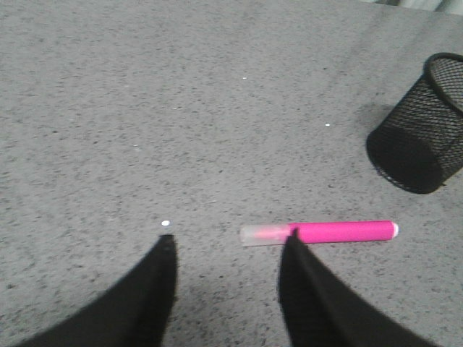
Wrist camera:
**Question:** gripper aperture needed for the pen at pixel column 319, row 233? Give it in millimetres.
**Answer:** Around 15 millimetres.

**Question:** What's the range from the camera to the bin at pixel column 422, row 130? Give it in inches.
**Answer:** Around 12 inches.

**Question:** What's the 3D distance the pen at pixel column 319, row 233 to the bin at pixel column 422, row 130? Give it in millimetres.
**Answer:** Around 124 millimetres.

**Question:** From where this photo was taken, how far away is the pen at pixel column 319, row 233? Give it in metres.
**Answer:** Around 0.27 metres.

